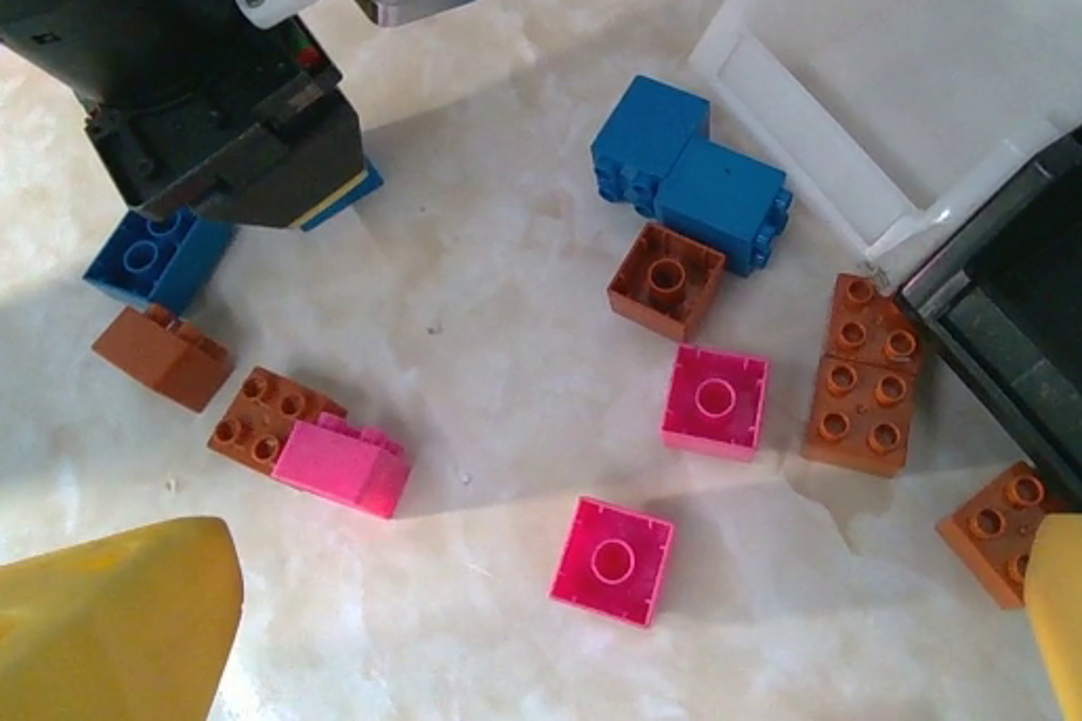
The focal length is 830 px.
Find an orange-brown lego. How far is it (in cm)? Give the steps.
Location: (156, 347)
Endpoints: (115, 319), (218, 388)
Span in pixels = sqrt((218 - 115)**2 + (388 - 319)**2) = 124 px
Physical span ~ 4.3 cm
Depth = focal length * physical span / span in pixels = 830 * 4.3 / 124 = 28.8 cm
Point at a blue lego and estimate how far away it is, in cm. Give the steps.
Location: (656, 116)
Endpoints: (609, 201), (680, 92)
Span in pixels = sqrt((680 - 609)**2 + (201 - 92)**2) = 130 px
Physical span ~ 5.0 cm
Depth = focal length * physical span / span in pixels = 830 * 5.0 / 130 = 31.9 cm
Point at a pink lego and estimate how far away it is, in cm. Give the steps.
Location: (614, 562)
Endpoints: (599, 611), (630, 511)
Span in pixels = sqrt((630 - 599)**2 + (611 - 511)**2) = 105 px
Physical span ~ 3.0 cm
Depth = focal length * physical span / span in pixels = 830 * 3.0 / 105 = 23.7 cm
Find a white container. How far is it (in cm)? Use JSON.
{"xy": [959, 5], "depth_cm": 36.3}
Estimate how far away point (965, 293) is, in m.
0.260
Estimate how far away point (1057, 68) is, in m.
0.344
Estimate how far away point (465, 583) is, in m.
0.273
